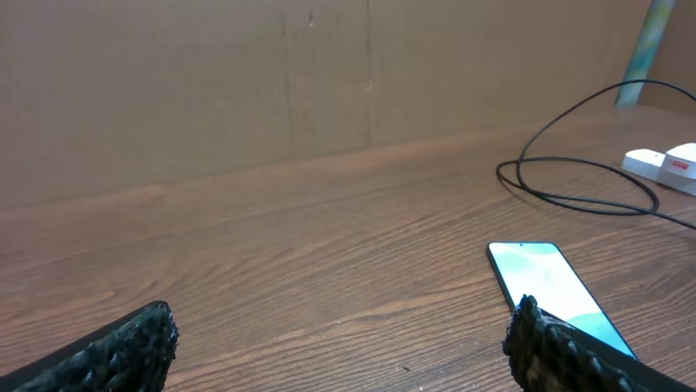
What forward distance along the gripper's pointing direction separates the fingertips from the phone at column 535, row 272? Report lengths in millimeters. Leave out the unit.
210
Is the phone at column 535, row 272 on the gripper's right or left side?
right
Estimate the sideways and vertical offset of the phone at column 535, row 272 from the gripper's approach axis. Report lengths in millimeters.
right by 185, then down by 148
